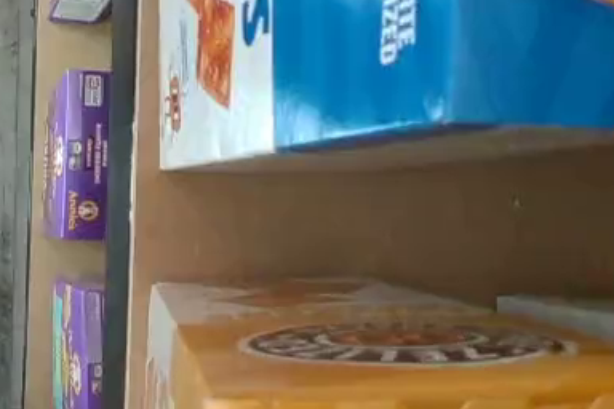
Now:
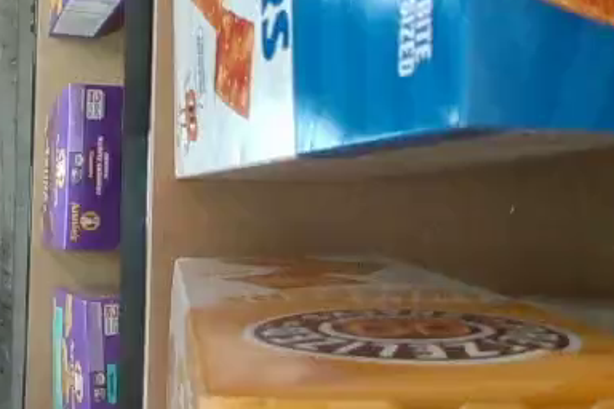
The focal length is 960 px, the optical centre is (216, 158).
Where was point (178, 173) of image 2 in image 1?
[162, 165]
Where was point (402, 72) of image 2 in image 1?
[384, 60]
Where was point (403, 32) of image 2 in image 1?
[386, 15]
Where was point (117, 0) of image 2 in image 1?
out of view
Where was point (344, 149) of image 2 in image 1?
[325, 143]
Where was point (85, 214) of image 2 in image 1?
[83, 204]
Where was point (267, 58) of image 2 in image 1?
[248, 44]
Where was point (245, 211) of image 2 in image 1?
[234, 205]
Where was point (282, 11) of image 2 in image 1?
out of view
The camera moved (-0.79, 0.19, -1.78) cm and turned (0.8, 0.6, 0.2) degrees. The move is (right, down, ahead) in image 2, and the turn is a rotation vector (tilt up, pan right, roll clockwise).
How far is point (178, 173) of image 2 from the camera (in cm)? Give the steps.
Same point in image 1: (162, 165)
Lens distortion: small
With the camera's turn undone = (162, 165) rotated by (-0.8, -0.6, -0.2) degrees = (152, 179)
Shift in x = 152 − 178 = -26 px
Pixels from centre = 152 − 216 = -64 px
Depth = (focal length × move right − pixels from centre × move ahead) / shift = (960 × (-0.79) − (-64) × (-1.78)) / (-26) = (-758.4 − 113.92) / (-26) = -872.32 / (-26) = 33.6 cm
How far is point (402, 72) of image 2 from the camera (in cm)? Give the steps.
Same point in image 1: (384, 60)
Lens distortion: small
With the camera's turn undone = (384, 60) rotated by (-0.8, -0.6, -0.2) degrees = (373, 73)
Shift in x = 373 − 402 = -29 px
Pixels from centre = 373 − 216 = 157 px
Depth = (focal length × move right − pixels from centre × move ahead) / shift = (960 × (-0.79) − 157 × (-1.78)) / (-29) = (-758.4 − (-279.46)) / (-29) = -478.94 / (-29) = 16.5 cm
